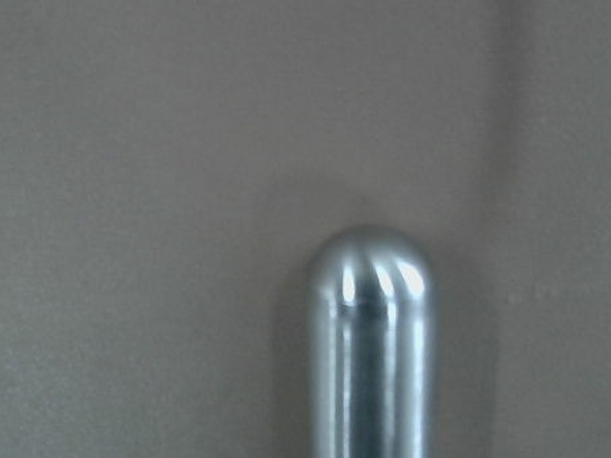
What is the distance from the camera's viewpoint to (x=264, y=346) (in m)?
0.136

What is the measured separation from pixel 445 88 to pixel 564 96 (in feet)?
0.071

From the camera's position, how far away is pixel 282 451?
14.6 centimetres

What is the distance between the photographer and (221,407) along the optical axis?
0.143 meters

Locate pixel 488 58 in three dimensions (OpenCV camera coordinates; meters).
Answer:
(0.033, -0.030, 0.112)

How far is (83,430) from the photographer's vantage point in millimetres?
147

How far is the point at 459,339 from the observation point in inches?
5.23

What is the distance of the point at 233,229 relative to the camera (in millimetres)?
127

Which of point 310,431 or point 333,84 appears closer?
point 333,84

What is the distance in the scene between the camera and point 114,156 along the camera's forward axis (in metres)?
0.123

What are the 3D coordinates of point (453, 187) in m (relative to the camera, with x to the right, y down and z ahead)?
(0.028, -0.008, 0.121)

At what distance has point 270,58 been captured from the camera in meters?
0.114

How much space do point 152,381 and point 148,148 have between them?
0.053 metres

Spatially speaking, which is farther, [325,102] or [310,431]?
[310,431]

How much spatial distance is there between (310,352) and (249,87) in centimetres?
5.5

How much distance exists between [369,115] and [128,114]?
1.77 inches

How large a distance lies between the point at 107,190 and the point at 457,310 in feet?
0.246

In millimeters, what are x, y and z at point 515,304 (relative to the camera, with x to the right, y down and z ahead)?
(44, 16, 129)

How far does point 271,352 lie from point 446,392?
0.040m

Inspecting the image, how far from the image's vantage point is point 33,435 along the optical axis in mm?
148
